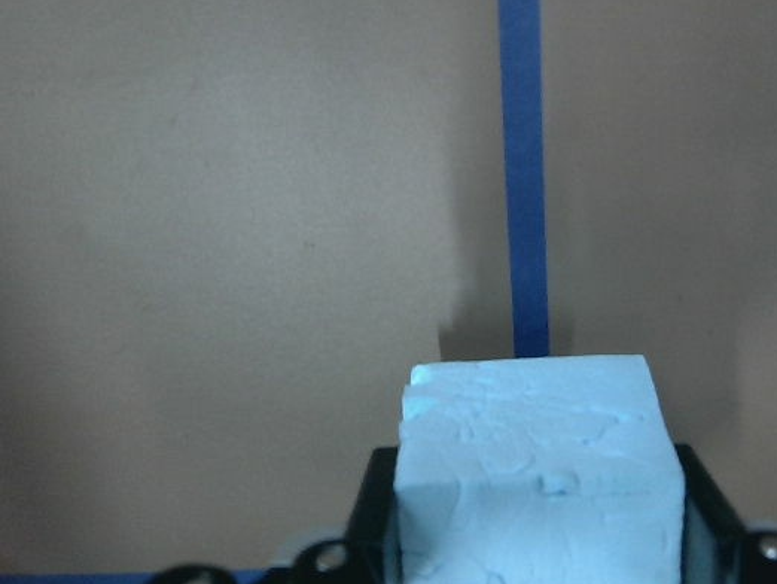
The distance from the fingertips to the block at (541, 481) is 2.2 cm.
